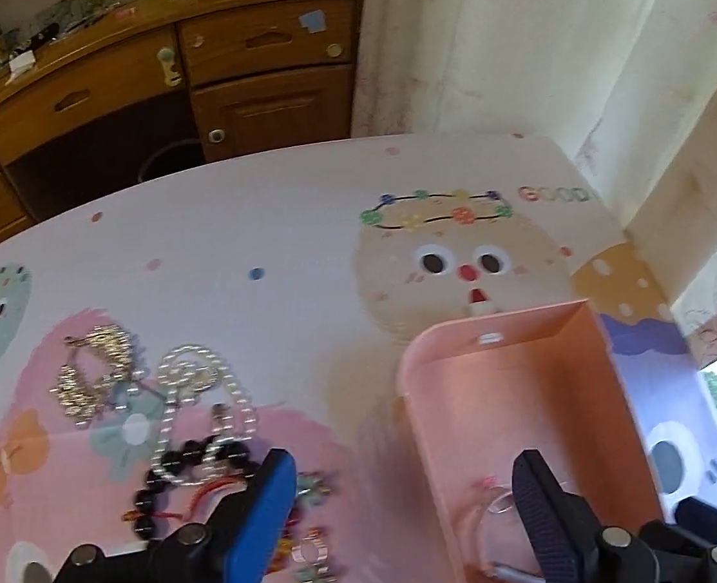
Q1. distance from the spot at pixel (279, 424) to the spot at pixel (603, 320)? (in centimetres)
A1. 25.0 cm.

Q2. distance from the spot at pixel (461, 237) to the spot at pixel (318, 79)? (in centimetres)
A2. 62.9 cm.

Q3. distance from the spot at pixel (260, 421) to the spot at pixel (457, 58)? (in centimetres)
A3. 38.6 cm.

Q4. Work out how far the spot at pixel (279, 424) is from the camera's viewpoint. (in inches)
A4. 8.7 in.

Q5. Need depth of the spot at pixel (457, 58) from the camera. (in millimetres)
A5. 359 mm.

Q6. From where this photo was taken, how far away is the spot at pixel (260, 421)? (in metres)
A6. 0.222 m.

